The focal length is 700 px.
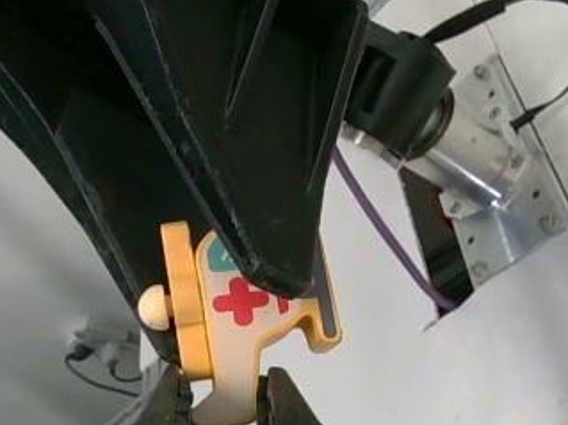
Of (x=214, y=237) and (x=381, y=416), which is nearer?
(x=214, y=237)

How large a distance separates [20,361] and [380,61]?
3.641ft

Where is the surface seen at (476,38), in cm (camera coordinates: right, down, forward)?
(17.0, -15.4, 65.0)

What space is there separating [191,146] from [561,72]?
0.485 metres

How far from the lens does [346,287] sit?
0.649 metres

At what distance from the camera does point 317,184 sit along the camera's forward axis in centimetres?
15.6

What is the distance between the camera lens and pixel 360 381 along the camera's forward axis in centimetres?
58.2

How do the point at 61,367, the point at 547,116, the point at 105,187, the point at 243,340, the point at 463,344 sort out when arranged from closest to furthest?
the point at 243,340
the point at 105,187
the point at 463,344
the point at 547,116
the point at 61,367

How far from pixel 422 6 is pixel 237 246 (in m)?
0.662

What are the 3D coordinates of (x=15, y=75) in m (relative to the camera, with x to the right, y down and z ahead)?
(-0.064, -0.033, 0.165)

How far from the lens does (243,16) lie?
17.2cm

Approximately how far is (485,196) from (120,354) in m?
0.909

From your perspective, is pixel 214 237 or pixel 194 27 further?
pixel 194 27

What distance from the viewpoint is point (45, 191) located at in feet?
3.315

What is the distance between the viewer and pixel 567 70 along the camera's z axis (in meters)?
0.553

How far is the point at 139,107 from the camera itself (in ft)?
0.548

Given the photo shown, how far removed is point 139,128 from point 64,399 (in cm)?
139.9

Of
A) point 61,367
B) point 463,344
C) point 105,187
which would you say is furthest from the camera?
point 61,367

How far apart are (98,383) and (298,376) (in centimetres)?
75.0

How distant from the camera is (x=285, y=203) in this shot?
5.75 inches

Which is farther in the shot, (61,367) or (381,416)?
(61,367)

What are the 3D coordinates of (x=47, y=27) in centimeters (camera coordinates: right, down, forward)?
(-5.7, -4.4, 16.8)

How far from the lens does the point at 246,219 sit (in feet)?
0.445
